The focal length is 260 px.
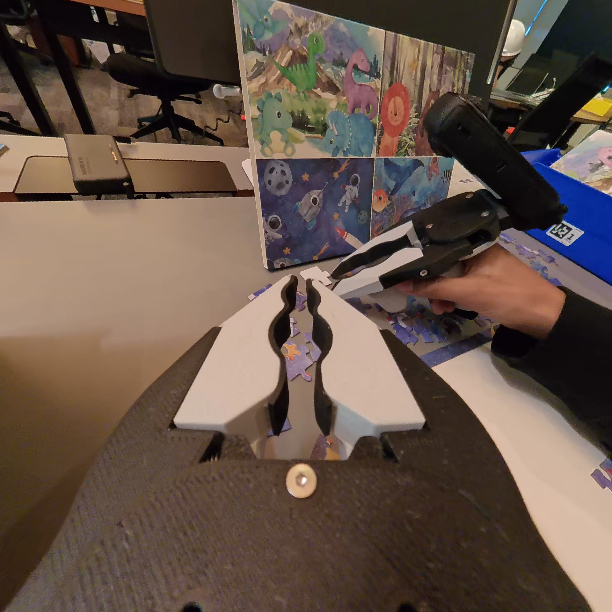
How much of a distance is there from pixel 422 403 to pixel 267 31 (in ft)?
0.97

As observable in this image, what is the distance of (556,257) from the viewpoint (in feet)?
1.48

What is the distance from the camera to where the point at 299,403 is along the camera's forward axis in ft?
0.67

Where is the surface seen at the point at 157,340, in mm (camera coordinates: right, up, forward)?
(-124, -29, 214)

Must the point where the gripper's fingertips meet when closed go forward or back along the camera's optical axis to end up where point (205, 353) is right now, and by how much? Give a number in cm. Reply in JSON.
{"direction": "back", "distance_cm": 6.8}

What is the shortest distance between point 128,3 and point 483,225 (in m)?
1.52

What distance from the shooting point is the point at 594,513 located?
193 mm

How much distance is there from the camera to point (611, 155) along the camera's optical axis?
20.09 inches

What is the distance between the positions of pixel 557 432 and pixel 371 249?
0.779ft

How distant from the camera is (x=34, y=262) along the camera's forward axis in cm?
23.9

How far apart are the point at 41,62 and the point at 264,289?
4.06 metres

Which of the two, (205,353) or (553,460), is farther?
(553,460)

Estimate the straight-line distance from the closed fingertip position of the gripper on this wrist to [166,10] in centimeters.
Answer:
23.7

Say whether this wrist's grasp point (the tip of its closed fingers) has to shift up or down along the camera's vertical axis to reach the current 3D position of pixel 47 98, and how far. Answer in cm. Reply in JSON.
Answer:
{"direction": "up", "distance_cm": 162.2}

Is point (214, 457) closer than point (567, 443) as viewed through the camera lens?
Yes

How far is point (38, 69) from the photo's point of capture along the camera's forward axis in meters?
2.35

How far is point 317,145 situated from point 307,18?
9.4cm

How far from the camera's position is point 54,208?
0.29m

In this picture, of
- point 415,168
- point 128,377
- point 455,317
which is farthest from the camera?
point 415,168

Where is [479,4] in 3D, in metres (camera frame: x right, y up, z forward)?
(0.216, 0.376, 0.320)

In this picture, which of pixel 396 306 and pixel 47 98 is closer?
pixel 396 306

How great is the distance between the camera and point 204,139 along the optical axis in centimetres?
211.9

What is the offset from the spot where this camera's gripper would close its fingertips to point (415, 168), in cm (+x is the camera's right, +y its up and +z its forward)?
(14.6, 16.8, 18.8)

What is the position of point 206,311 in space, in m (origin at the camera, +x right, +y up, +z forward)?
(-0.094, -0.005, 0.242)

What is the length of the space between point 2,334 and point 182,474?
0.25m

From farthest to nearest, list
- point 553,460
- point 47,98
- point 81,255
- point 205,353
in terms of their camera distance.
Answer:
point 47,98 → point 81,255 → point 553,460 → point 205,353

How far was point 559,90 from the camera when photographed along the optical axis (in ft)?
4.72
